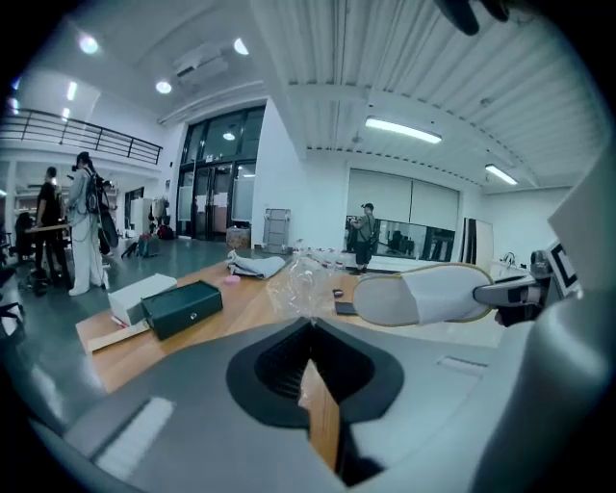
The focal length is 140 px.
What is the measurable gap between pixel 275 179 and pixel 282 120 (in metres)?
1.608

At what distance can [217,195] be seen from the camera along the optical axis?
12.246 ft

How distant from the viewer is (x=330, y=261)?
3.283 metres

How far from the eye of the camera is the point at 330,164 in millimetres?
3144

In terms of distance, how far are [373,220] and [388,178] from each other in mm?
1340

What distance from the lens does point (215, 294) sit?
1.401ft

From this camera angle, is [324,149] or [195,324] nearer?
[195,324]

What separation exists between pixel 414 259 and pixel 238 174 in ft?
17.524

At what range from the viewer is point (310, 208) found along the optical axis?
10.924 ft

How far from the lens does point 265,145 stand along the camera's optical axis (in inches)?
125.37

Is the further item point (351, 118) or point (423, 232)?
point (423, 232)

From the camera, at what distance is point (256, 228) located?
3469 millimetres

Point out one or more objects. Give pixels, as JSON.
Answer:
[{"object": "slipper", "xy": [423, 294]}, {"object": "bag", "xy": [301, 286]}]

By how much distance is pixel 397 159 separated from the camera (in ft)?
9.555

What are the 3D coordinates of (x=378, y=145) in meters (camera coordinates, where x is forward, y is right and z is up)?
(2.505, 1.493, 2.109)

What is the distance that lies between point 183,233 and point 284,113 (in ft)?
15.523

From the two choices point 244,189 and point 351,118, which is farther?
point 244,189

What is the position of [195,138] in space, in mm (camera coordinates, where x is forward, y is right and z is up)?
(3544, -3830, 3721)
